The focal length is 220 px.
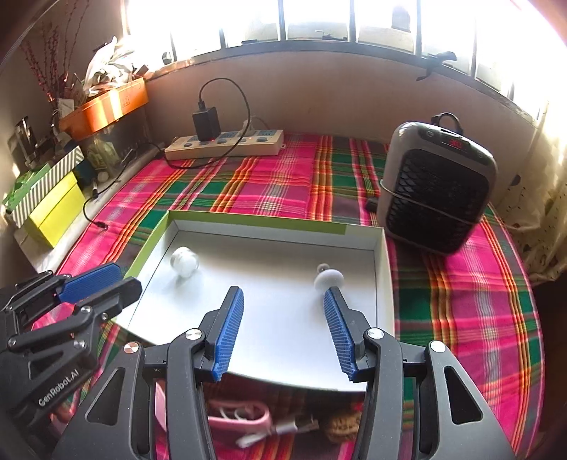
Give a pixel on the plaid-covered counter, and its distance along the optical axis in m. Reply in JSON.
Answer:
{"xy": [269, 184], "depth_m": 0.314}

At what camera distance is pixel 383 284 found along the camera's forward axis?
175 millimetres

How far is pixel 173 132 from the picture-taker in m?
0.486

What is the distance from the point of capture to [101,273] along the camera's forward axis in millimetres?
121

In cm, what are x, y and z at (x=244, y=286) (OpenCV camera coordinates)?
(-3.6, 4.7, 20.2)

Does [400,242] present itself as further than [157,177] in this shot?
No

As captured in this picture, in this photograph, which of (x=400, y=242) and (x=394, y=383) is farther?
(x=400, y=242)

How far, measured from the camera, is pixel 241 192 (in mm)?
303

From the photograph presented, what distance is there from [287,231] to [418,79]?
410mm

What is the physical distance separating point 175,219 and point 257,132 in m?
0.257

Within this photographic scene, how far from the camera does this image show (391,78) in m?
0.304

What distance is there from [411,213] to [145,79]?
640 millimetres

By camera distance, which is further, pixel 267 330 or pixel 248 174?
pixel 248 174

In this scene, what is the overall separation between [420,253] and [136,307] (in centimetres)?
31.6

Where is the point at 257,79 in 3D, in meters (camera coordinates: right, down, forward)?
(-0.052, -0.336, 0.373)

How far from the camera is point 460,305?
16.4 cm

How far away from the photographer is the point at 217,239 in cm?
24.3

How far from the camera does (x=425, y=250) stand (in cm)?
21.1

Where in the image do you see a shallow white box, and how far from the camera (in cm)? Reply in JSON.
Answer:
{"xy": [385, 269], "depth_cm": 17.2}
